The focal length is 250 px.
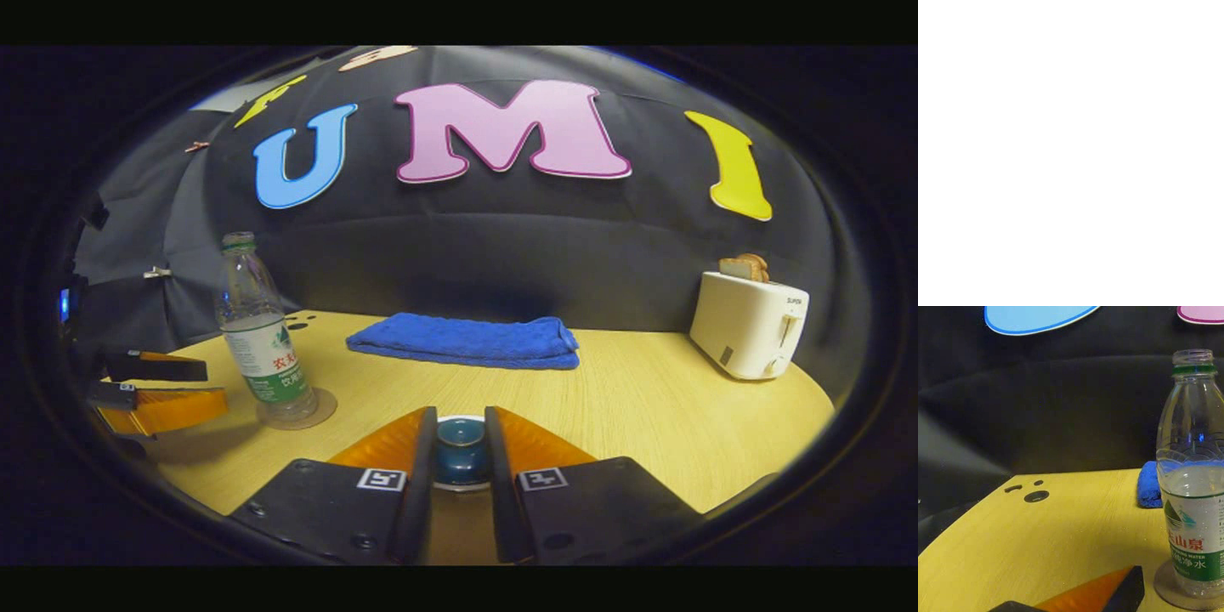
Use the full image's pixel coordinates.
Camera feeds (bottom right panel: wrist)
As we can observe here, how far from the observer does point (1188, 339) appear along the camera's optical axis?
0.356 meters

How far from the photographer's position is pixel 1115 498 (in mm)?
423

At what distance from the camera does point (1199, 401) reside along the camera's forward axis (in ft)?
0.413

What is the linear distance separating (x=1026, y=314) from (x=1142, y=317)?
231 mm

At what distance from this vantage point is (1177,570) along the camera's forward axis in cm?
17.5

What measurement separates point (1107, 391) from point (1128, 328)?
0.455 feet

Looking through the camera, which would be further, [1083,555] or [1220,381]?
[1220,381]

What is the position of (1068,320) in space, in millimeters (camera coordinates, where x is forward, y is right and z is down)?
(393, -41, -275)

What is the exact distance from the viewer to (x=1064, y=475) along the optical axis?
1.903 feet

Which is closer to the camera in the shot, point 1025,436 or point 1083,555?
point 1083,555

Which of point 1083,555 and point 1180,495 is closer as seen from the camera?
point 1180,495

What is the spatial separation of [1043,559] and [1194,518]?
22.8cm

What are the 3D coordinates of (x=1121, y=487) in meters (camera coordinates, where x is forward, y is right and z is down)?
(0.464, 0.095, 0.060)

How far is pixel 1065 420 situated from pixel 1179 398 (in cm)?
38.3

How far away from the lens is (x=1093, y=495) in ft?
1.507

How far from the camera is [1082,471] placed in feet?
1.860

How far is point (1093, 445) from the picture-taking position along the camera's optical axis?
1.712 ft
